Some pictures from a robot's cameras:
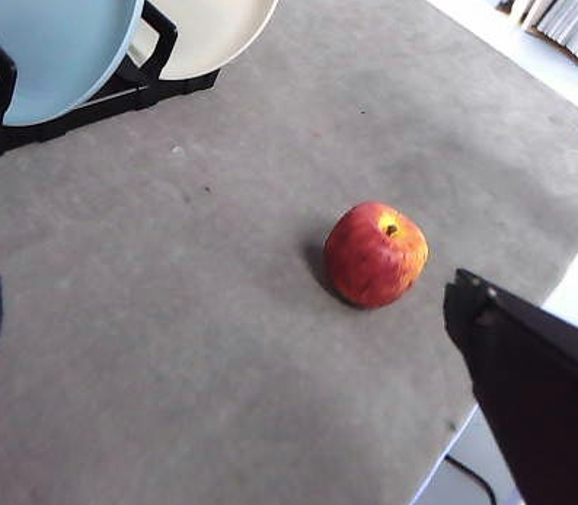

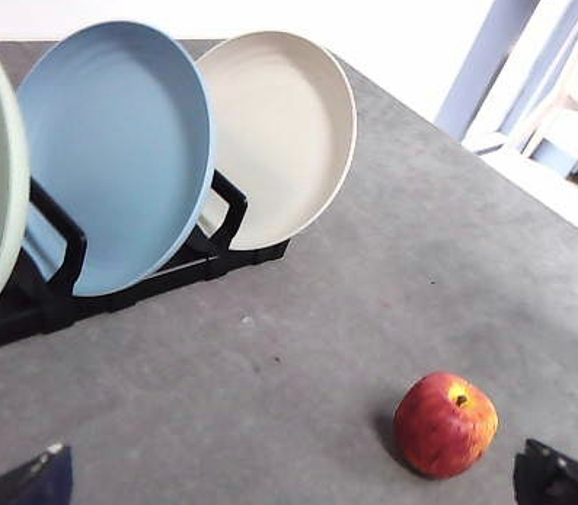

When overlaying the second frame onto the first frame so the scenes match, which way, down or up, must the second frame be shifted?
Up.
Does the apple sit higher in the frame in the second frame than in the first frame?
No.
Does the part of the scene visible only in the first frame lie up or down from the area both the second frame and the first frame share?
Down.
